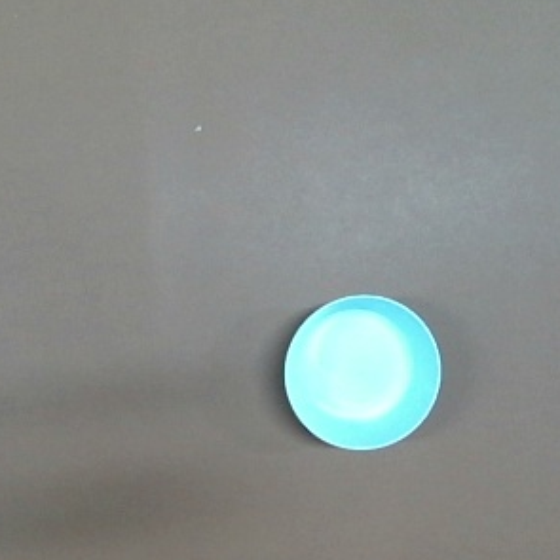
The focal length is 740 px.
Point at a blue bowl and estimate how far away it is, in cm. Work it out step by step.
Position in the image: (363, 363)
Opposite edges: (285, 372), (439, 372)
Size in the image = 439 - 285 = 154 px
Physical size ≈ 12.1 cm
Distance from the camera = focal length × physical size / size in the image = 740 × 12.1 / 154 = 58.1 cm
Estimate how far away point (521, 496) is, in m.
0.62
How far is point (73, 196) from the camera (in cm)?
58.8
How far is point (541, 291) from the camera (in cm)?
59.8
